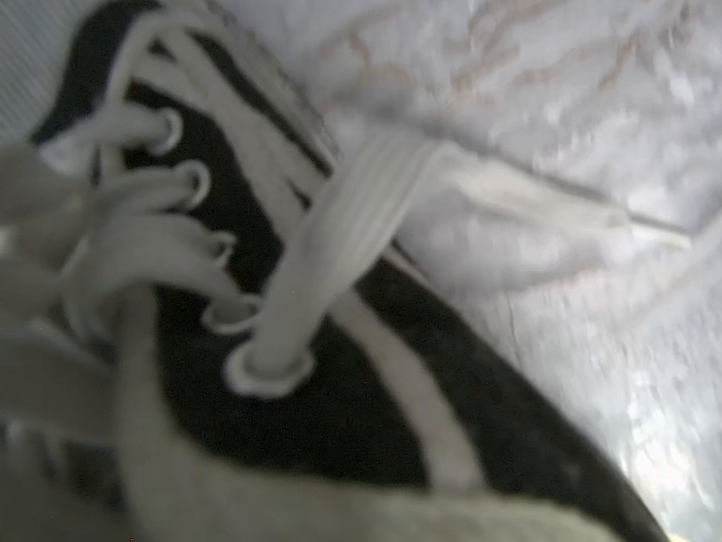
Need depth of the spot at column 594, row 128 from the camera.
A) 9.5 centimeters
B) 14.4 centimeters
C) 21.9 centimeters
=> A) 9.5 centimeters
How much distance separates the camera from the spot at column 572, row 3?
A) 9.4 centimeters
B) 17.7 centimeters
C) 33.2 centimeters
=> A) 9.4 centimeters
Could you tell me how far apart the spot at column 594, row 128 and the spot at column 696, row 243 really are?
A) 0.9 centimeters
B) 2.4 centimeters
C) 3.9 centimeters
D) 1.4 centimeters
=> C) 3.9 centimeters
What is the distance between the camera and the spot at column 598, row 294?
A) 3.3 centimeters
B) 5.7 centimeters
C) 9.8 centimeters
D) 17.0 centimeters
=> C) 9.8 centimeters
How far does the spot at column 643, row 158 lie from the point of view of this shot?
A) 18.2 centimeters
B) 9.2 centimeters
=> B) 9.2 centimeters
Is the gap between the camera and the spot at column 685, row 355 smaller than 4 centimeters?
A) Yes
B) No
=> B) No
